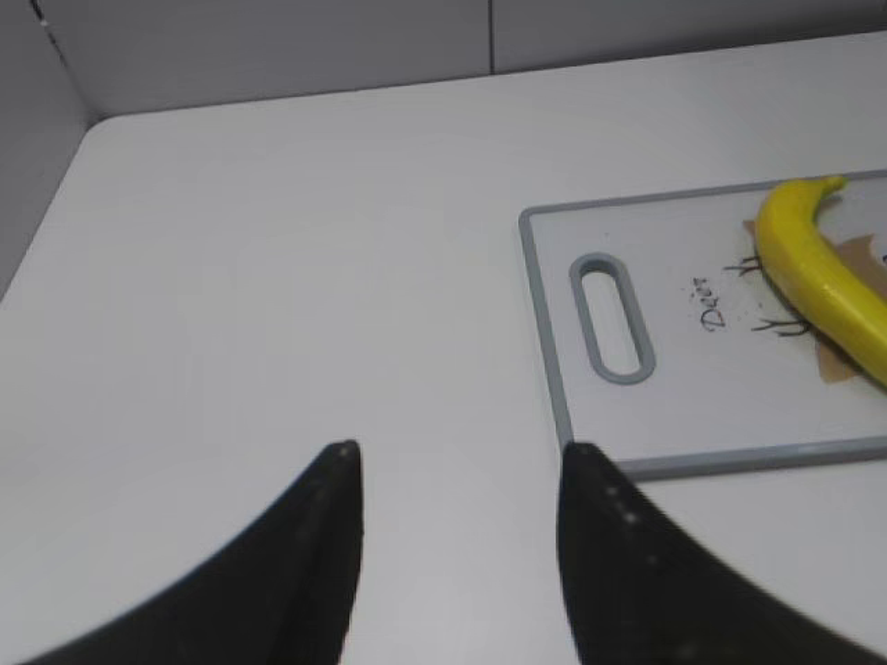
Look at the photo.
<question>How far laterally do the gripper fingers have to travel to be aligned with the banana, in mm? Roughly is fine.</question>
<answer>215 millimeters right</answer>
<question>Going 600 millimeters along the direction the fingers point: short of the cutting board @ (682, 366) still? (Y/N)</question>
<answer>N</answer>
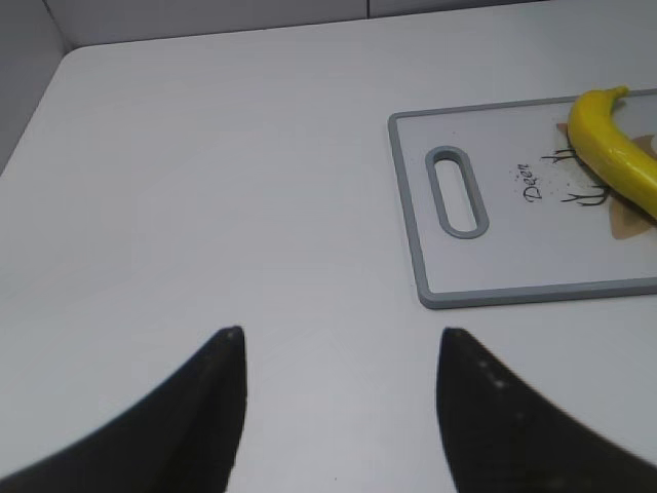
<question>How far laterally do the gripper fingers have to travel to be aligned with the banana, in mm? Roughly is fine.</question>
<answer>225 millimeters right</answer>
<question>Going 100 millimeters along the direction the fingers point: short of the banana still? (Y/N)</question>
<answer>Y</answer>
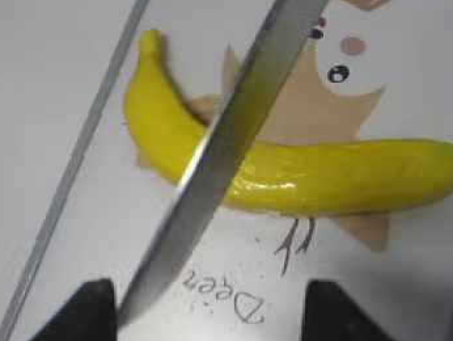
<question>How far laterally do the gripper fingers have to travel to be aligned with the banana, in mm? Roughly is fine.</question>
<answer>79 millimeters right</answer>
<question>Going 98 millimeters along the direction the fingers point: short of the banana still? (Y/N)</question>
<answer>Y</answer>
